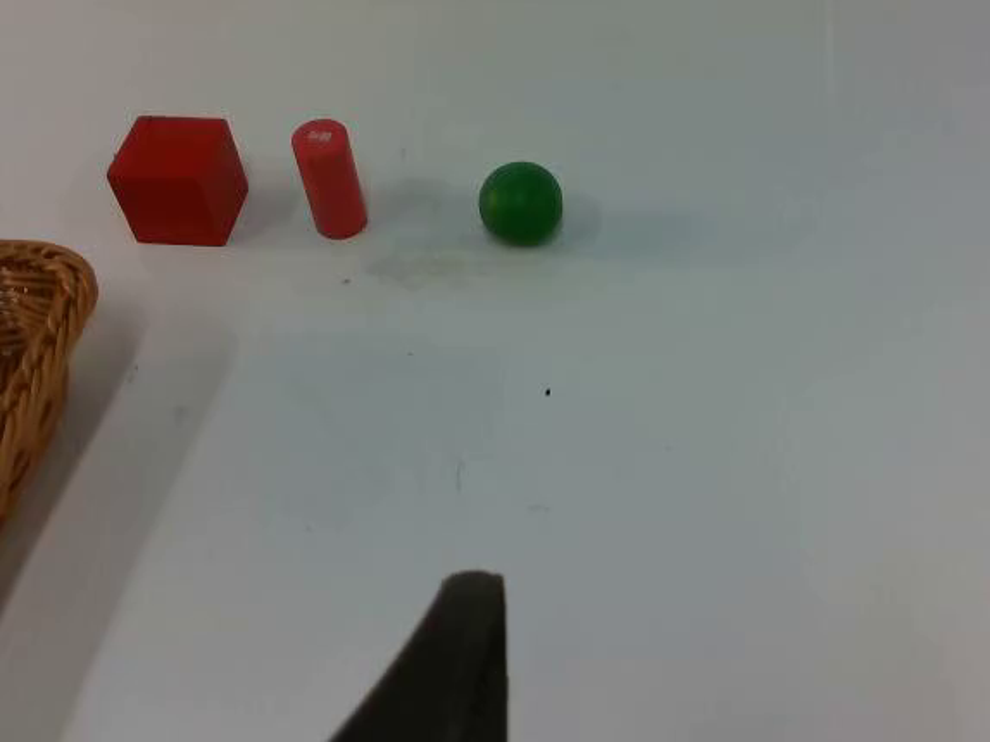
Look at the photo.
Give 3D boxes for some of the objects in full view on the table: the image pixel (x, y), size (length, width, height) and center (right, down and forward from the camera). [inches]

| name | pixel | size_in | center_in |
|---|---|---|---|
| green ball | [521, 204] | [1.6, 1.1, 1.5] | [0.5, -3.3, 21.8] |

